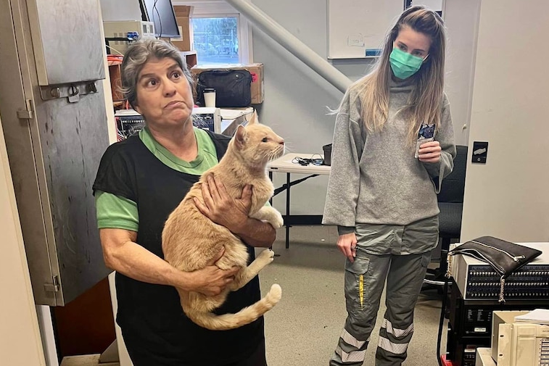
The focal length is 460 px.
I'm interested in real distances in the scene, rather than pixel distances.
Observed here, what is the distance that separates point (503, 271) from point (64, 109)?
1668mm

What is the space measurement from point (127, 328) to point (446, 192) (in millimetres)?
2546

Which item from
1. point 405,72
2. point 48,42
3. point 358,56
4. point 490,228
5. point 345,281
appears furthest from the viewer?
point 358,56

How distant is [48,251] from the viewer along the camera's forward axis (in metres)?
1.08

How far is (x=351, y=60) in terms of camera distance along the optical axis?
370 centimetres

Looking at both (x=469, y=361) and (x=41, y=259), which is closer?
(x=41, y=259)

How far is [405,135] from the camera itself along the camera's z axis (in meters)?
1.65

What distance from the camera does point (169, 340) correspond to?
102 cm

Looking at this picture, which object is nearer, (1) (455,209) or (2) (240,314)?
(2) (240,314)

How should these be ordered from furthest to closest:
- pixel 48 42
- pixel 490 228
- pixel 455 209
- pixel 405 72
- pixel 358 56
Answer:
pixel 358 56 → pixel 455 209 → pixel 490 228 → pixel 405 72 → pixel 48 42

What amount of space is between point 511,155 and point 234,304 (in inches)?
70.5

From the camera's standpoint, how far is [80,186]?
3.66 ft

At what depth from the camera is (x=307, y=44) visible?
3760mm

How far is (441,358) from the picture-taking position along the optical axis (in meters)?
2.14

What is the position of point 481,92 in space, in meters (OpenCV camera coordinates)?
(0.99, -0.44, 2.18)

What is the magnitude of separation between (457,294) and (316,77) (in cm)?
201

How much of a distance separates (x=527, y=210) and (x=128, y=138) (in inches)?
81.8

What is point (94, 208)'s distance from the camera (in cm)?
116

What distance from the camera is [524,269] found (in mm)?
1855

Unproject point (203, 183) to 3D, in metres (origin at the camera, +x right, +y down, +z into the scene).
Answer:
(-0.14, 0.00, 0.91)

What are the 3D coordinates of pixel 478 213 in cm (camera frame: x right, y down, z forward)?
(105, 16, 232)

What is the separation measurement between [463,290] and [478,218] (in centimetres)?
54
